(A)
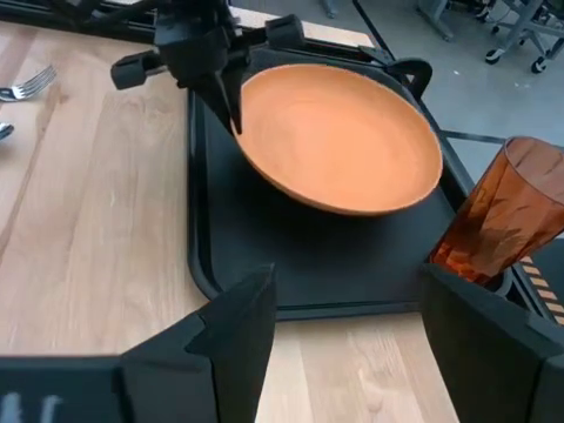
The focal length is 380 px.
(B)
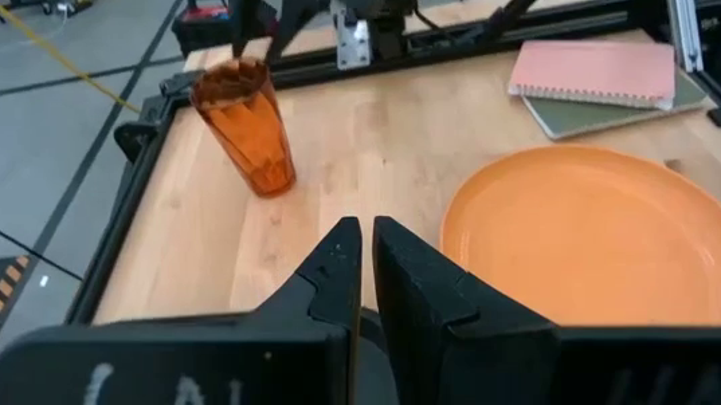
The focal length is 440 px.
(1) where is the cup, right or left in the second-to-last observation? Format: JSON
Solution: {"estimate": "right"}
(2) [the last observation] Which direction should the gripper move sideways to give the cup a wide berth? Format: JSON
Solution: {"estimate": "right"}
